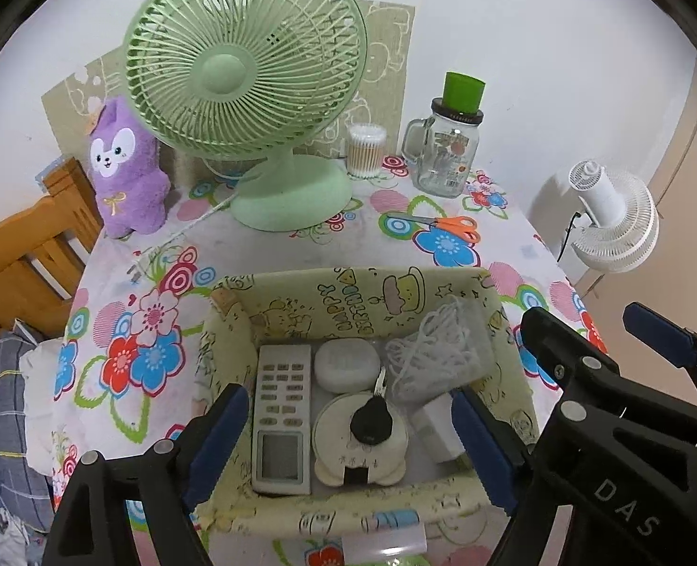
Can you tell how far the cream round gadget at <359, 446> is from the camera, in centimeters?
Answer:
19.2 centimeters
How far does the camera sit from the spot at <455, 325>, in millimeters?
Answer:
196 millimeters
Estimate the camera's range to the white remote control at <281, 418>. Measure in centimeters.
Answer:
19.6 centimeters
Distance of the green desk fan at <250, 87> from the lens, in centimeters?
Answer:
17.6 centimeters
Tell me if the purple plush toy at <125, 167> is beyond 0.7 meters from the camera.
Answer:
no
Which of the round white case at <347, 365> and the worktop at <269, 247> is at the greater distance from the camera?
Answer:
the worktop
